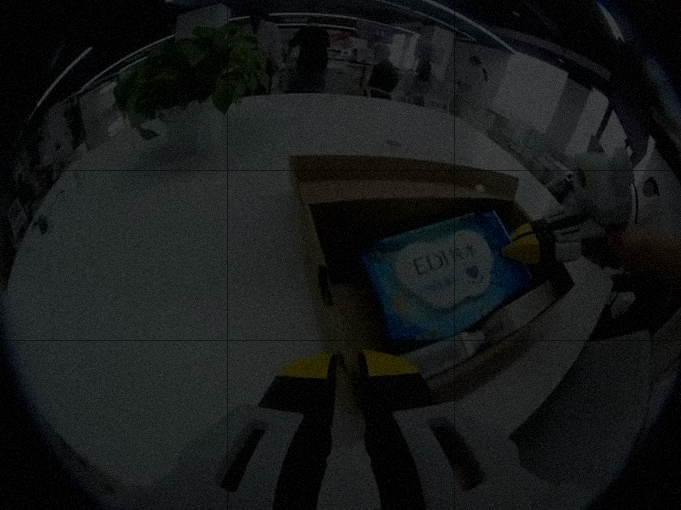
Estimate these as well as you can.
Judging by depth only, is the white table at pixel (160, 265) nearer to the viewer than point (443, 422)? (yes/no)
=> no
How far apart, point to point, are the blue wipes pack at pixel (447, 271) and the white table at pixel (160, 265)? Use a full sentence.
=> The straight-line distance between the blue wipes pack at pixel (447, 271) and the white table at pixel (160, 265) is 13.1 inches.
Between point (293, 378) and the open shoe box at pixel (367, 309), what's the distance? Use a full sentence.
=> From point (293, 378) to the open shoe box at pixel (367, 309) it is 5.8 inches.
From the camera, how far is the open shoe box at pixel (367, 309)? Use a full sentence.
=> The estimated depth of the open shoe box at pixel (367, 309) from the camera is 8.6 inches.
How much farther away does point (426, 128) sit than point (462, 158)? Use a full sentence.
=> The depth of point (426, 128) minus the depth of point (462, 158) comes out to 5.1 inches.
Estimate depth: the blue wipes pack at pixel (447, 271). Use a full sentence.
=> The camera is separated from the blue wipes pack at pixel (447, 271) by 7.9 inches.
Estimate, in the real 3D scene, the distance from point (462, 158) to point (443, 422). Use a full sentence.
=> A straight line from point (462, 158) to point (443, 422) would be 26.0 inches long.
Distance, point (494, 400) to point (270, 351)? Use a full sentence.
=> The distance from point (494, 400) to point (270, 351) is 9.4 inches.
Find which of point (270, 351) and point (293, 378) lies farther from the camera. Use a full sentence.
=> Looking at point (270, 351) and point (293, 378), the one further back is point (270, 351).
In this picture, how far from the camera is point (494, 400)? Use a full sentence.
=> Along the camera's viewing axis, point (494, 400) is 6.5 inches out.
